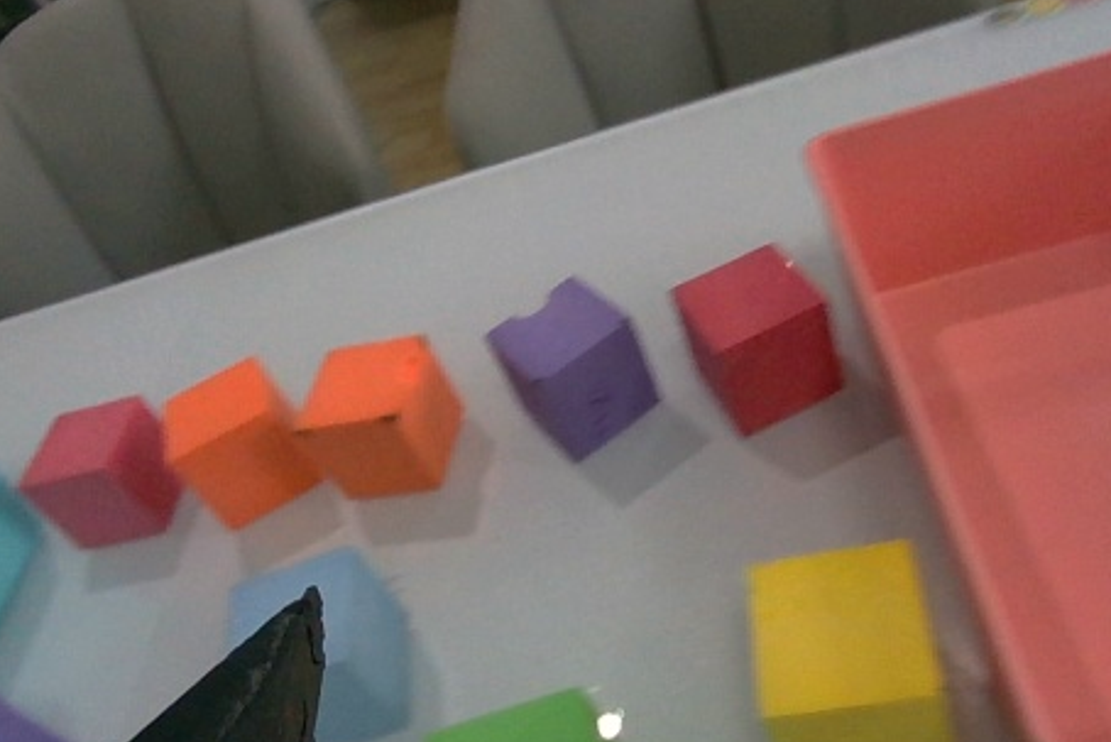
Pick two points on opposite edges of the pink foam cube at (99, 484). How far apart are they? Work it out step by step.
Actual size ≈ 8.2 cm
Edges: (74, 413), (120, 542)
Apparent size = √((120 - 74)² + (542 - 413)²) = 137 px
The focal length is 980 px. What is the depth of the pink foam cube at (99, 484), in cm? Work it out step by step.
Depth = focal length · actual size / apparent size = 980 · 8.2 / 137 = 58.7 cm
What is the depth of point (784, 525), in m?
0.45
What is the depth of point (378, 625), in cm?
43.7
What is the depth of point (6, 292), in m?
0.99
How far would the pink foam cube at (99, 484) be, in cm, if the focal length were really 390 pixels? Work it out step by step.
Depth = focal length · actual size / apparent size = 390 · 8.2 / 137 = 23.3 cm
